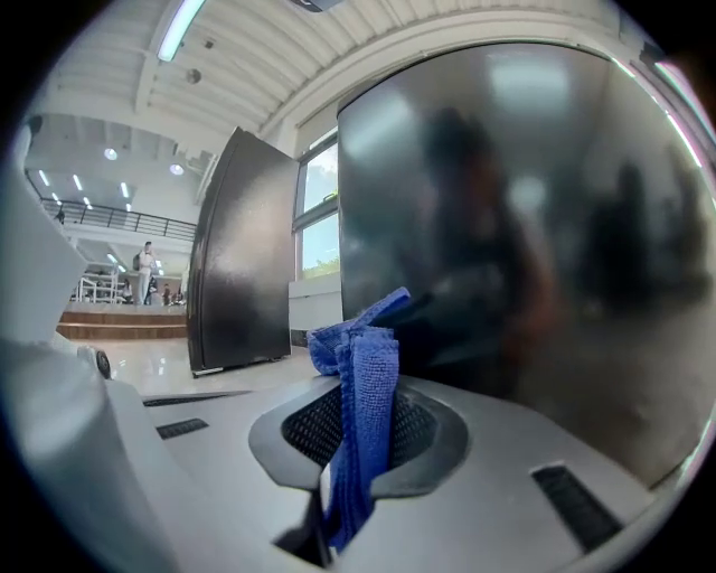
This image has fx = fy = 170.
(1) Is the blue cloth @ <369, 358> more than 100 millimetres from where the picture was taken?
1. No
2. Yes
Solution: 1.
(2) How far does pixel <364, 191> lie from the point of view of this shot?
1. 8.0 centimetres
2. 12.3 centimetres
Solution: 2.
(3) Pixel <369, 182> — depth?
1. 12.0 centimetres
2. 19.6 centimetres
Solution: 1.
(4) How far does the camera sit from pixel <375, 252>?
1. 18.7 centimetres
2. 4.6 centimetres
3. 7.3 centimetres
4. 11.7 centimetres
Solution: 4.
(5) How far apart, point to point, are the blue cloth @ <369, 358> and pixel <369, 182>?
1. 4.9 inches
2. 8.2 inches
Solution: 1.
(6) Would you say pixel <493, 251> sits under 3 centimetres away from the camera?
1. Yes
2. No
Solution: 2.
